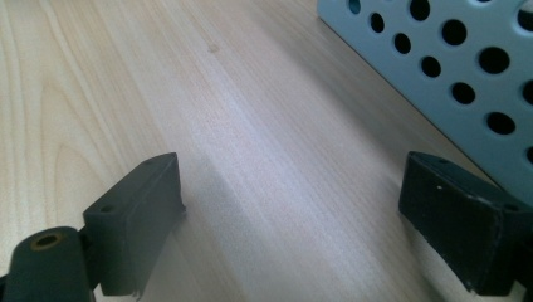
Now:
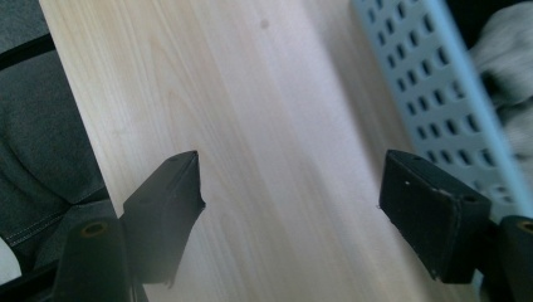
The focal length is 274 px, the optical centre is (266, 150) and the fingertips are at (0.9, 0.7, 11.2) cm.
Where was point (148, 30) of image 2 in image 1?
[44, 71]
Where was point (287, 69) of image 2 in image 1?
[250, 91]
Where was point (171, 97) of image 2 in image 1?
[62, 152]
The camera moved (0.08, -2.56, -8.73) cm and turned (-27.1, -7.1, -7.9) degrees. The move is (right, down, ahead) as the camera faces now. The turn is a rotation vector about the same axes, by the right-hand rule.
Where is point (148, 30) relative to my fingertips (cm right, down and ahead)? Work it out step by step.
In image 1: (44, 71)
Lens distortion: small
Corrected for the turn = (44, 71) rotated by (27.1, 7.1, 7.9) degrees = (60, -127)
Shift in y = -127 - 30 = -157 px
Pixels from centre = -127 - 150 = -277 px
Depth = (focal length × move down - pixels from centre × move ahead) / shift = (274 × (-2.56) - (-277) × (-8.73)) / (-157) = (-701.44 - 2418.21) / (-157) = -3119.65 / (-157) = 19.9 cm
Right of the camera = (x - centre x) × depth / focal length = (148 - 266) × 19.9 / 274 = -8.6 cm
Down from the camera = (y - centre y) × depth / focal length = (30 - 150) × 19.9 / 274 = -8.7 cm
From the fingertips = (right, down, depth) - fingertips = (-8.6, -8.7, 19.9) - (0.9, 0.7, 11.2) = (-9.5, -9.4, 8.7) cm
Would closing now pinch that exact spot? no
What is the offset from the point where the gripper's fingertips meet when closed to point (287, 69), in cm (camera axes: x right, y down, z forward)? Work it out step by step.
In image 1: (250, 91)
Lens distortion: small
Corrected for the turn = (250, 91) rotated by (27.1, 7.1, 7.9) degrees = (306, -74)
Shift in y = -74 - 69 = -143 px
Pixels from centre = -74 - 150 = -224 px
Depth = (focal length × move down - pixels from centre × move ahead) / shift = (274 × (-2.56) - (-224) × (-8.73)) / (-143) = (-701.44 - 1955.52) / (-143) = -2656.96 / (-143) = 18.6 cm
Right of the camera = (x - centre x) × depth / focal length = (287 - 266) × 18.6 / 274 = 1.4 cm
Down from the camera = (y - centre y) × depth / focal length = (69 - 150) × 18.6 / 274 = -5.5 cm
From the fingertips = (right, down, depth) - fingertips = (1.4, -5.5, 18.6) - (0.9, 0.7, 11.2) = (0.5, -6.2, 7.4) cm
Would closing now pinch that exact spot? no
